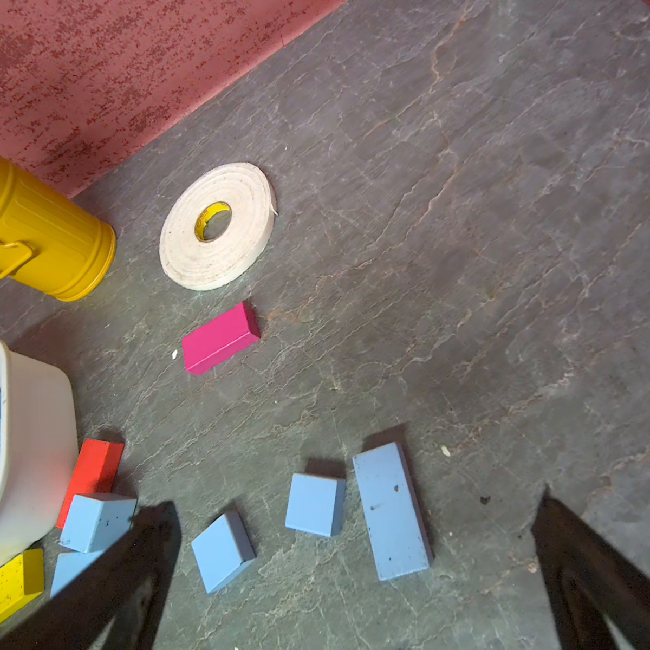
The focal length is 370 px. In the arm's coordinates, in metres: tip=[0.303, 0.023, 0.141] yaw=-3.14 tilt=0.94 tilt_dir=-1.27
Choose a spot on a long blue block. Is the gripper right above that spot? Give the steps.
Long blue block: pixel (393, 512)
Spot straight below the gripper: (438, 510)
Gap right in the image ≈ -0.022 m
Gap up in the image ≈ -0.002 m
Image right, in the arm's axes = (cos(yaw), sin(yaw)) = (cos(-3.14), sin(-3.14)) = (-1.000, -0.002)
Image up, in the arm's axes = (-sin(yaw), cos(yaw)) = (0.002, -1.000)
Move = gap right × image right + gap up × image up = -0.022 × (-1.000, -0.002) + (-0.002) × (0.002, -1.000) = (0.022, 0.002) m
Target = tip + move = (0.303, 0.023) + (0.022, 0.002) = (0.325, 0.025) m
Length of the move = √(0.022² + 0.002²) = 0.022 m
Lined up (within 0.02 m)? 0.022 ≥ 0.02, so no
